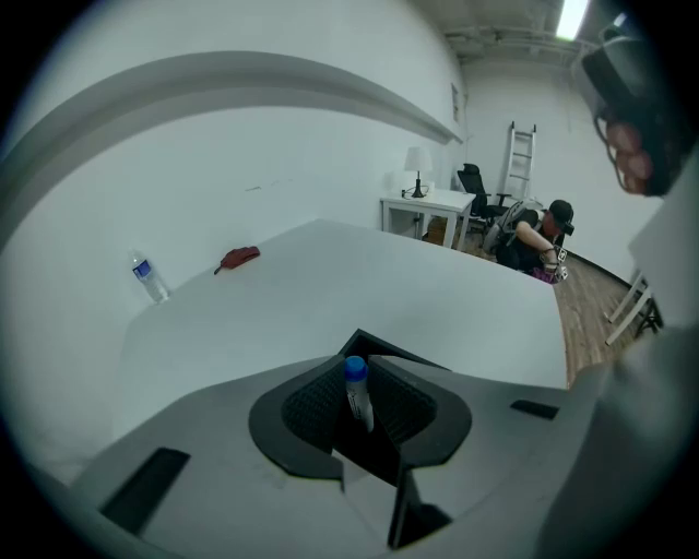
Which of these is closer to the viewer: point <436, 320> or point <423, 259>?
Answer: Point <436, 320>
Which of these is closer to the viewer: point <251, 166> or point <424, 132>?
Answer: Point <251, 166>
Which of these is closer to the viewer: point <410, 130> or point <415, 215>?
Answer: Point <410, 130>
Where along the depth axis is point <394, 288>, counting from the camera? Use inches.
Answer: Roughly 13.0 in
